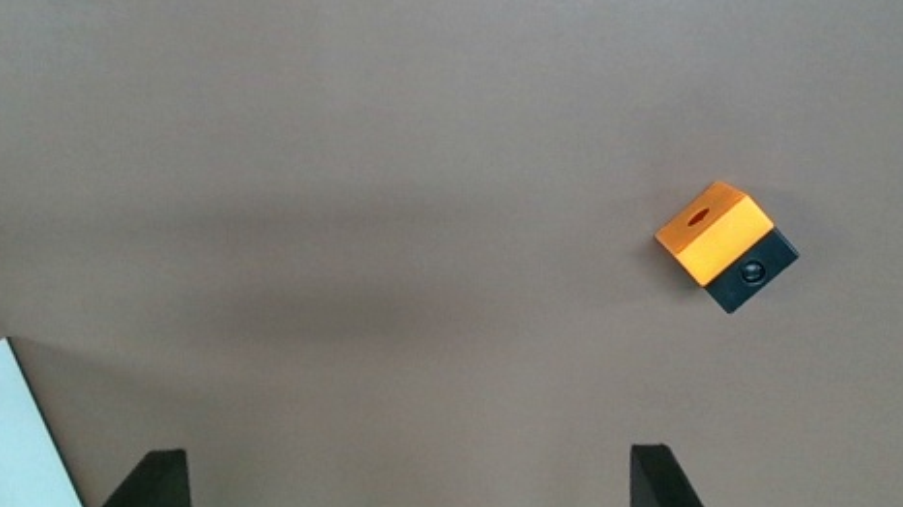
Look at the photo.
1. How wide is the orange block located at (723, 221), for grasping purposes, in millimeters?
71 mm
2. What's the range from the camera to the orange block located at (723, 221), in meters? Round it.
0.57 m
